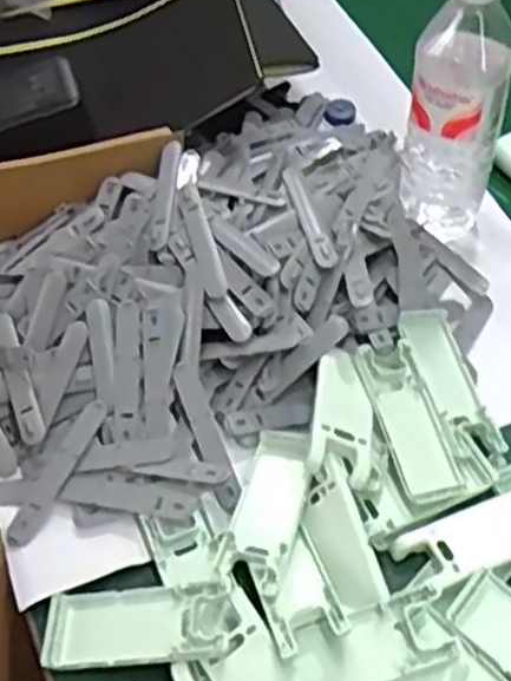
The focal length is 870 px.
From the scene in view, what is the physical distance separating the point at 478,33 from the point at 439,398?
0.798 ft

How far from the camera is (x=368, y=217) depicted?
2.014 feet

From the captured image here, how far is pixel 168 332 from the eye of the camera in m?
0.569

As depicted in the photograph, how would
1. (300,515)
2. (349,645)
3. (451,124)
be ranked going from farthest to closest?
1. (451,124)
2. (300,515)
3. (349,645)

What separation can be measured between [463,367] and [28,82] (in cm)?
40.0

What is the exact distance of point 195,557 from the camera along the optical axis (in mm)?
524

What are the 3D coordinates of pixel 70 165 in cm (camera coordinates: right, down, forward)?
(-13.7, -12.9, 63.5)

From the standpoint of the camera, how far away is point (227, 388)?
1.879 ft

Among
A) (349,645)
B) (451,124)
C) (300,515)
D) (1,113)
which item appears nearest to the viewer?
(349,645)

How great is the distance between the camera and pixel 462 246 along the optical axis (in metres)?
0.690

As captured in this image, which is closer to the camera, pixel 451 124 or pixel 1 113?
pixel 451 124

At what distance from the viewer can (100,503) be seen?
54.1 centimetres

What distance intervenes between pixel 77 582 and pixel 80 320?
0.161 meters

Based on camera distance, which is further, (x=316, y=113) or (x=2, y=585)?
(x=316, y=113)

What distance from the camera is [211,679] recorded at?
0.471 meters

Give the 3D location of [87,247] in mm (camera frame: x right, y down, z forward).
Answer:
(-114, -64, 587)

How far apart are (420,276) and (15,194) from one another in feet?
1.009

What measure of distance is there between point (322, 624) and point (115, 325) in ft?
0.738

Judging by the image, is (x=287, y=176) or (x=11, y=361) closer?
(x=11, y=361)

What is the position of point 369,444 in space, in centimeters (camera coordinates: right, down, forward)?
(7.0, 6.3, 53.8)

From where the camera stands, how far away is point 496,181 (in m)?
0.757

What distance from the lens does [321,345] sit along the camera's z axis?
0.572 metres

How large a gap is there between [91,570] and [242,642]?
10.2 cm
